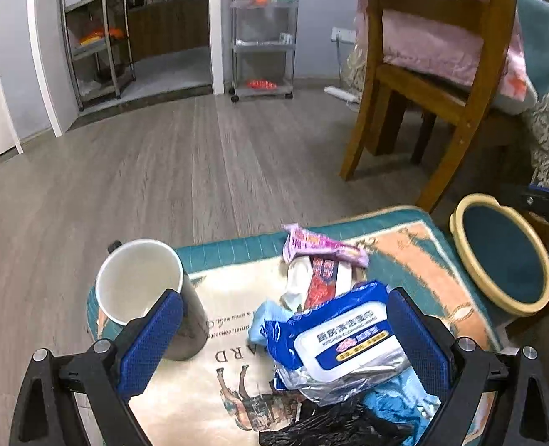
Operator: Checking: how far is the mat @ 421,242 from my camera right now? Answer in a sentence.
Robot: Along the camera's viewing axis, the mat @ 421,242 is 13.6 inches out.
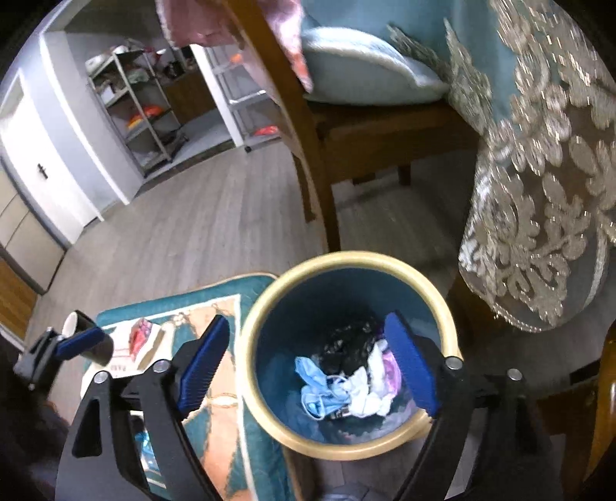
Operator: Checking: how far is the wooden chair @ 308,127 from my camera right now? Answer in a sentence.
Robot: Along the camera's viewing axis, the wooden chair @ 308,127 is 9.9 inches out.
